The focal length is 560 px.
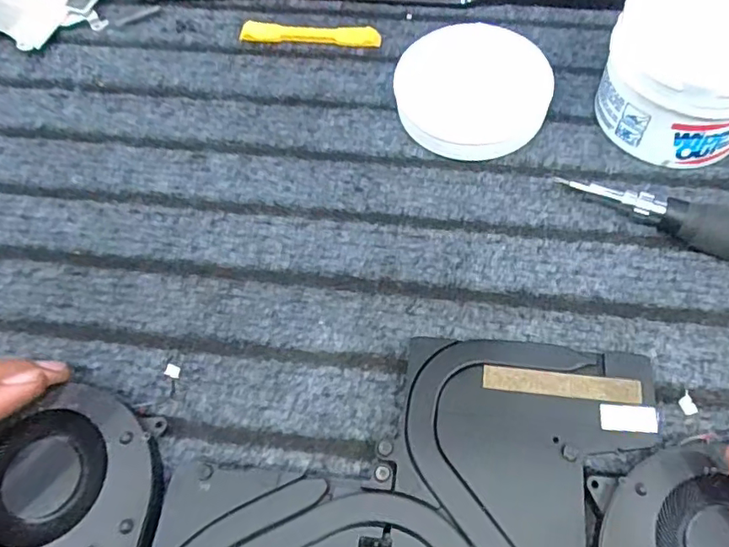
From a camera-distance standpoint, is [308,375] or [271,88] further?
[271,88]

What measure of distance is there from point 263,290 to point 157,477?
0.282 feet

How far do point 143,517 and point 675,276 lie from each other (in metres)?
0.235

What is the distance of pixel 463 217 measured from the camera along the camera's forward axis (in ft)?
0.869

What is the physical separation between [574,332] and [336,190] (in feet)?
0.427

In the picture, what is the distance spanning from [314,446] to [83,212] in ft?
0.545

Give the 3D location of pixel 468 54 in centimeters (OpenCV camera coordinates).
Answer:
(5.3, -11.2, 28.6)

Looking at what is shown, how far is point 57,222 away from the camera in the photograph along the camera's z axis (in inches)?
11.32

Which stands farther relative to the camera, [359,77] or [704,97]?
[359,77]

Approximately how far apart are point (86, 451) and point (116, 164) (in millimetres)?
147

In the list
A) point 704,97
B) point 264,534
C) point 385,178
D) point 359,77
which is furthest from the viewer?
point 359,77

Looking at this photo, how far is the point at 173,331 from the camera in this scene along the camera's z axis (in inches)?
9.98

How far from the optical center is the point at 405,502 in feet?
0.658

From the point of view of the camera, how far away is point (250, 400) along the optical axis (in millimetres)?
234

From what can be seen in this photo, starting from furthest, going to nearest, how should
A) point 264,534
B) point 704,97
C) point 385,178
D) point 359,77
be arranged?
point 359,77 > point 385,178 > point 704,97 > point 264,534

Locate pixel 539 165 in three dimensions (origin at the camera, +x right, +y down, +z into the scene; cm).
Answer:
(8.7, -5.3, 27.4)

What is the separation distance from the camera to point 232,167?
11.52 inches

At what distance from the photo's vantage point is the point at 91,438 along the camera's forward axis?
0.224 metres

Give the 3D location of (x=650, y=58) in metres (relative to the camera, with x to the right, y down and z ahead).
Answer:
(0.122, -0.092, 0.234)

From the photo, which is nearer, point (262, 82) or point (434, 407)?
point (434, 407)

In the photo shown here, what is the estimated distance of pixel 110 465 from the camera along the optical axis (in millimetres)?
218

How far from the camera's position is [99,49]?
0.341 metres
